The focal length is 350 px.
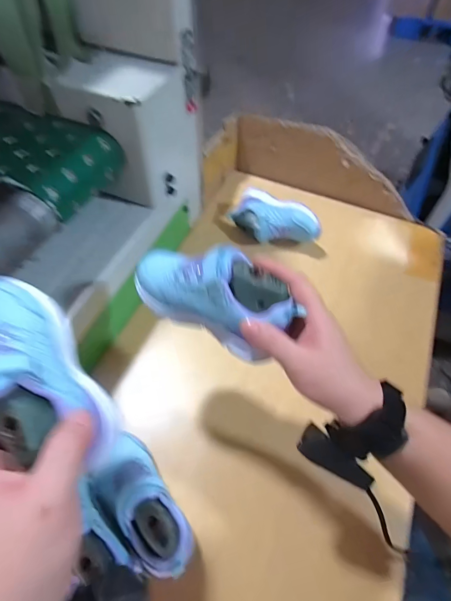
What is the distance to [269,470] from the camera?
1.498ft

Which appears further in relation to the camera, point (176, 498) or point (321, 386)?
point (176, 498)

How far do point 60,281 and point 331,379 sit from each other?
0.363 m

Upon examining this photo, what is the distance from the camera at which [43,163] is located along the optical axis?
42.6 cm

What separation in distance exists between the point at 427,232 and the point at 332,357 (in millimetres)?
530

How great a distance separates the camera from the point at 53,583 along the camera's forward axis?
19.0cm

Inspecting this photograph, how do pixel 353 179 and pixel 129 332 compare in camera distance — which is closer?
pixel 129 332

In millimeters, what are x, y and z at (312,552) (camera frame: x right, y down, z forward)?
(101, 293, 412)

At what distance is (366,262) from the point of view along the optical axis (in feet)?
2.206

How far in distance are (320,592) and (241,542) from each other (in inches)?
3.81

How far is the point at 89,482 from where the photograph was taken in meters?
0.431

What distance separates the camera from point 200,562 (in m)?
0.408

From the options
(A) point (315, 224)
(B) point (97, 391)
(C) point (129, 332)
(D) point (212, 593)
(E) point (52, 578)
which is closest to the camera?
(E) point (52, 578)

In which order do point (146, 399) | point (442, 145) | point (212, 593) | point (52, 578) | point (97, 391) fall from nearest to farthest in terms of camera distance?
point (52, 578) < point (97, 391) < point (212, 593) < point (146, 399) < point (442, 145)

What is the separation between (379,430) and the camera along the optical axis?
0.296m

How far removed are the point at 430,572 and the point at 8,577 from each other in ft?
1.587

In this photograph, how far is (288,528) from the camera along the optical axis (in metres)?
0.424

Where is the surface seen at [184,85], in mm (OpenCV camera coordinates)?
(-57, -300, 496)

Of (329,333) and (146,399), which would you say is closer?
(329,333)

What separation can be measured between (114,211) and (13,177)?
0.157 metres

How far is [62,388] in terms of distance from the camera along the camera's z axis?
9.67 inches

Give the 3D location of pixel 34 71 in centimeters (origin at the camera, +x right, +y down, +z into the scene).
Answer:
(-23.8, -28.5, 44.2)

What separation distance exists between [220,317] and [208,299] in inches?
0.78
